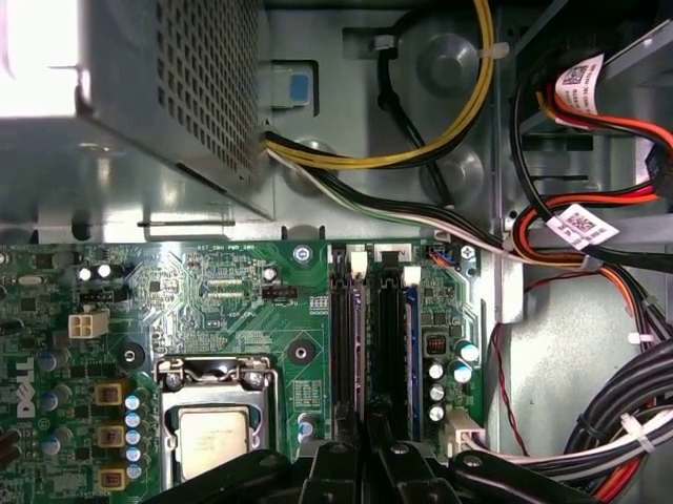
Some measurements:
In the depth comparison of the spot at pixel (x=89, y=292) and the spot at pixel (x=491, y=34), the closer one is the spot at pixel (x=491, y=34).
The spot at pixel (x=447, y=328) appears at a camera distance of 183 millimeters.
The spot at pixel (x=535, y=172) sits 191 millimeters from the camera.
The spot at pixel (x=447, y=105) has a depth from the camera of 195 millimeters.
